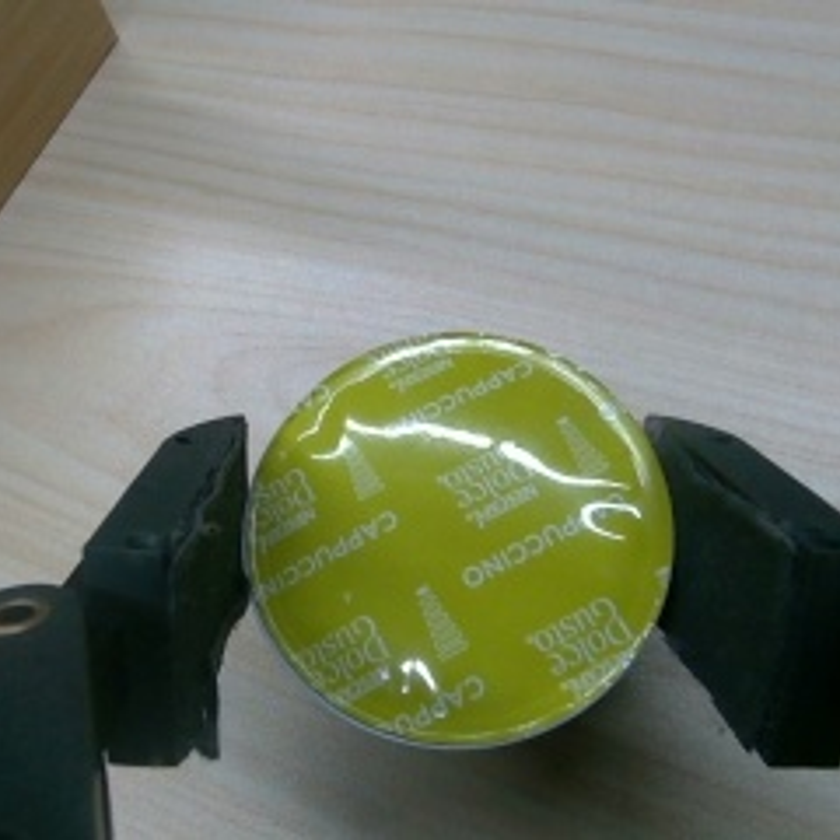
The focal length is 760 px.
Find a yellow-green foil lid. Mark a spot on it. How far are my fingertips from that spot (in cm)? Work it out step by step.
Where the fingertips would meet: pixel (436, 478), depth ≈ 11.2 cm
Yellow-green foil lid: pixel (456, 551), depth ≈ 7.8 cm
Forward = object depth - fingertip depth = 7.8 - 11.2 = -3.4 cm
Right of the fingertips ≈ -0.1 cm
Down from the fingertips ≈ 0.5 cm
Distance = √(forward² + right² + down²) = √((-3.4)² + (-0.1)² + 0.5²) = 3.4 cm
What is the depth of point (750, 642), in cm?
7.3
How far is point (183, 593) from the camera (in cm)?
7.1
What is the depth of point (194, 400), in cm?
15.0
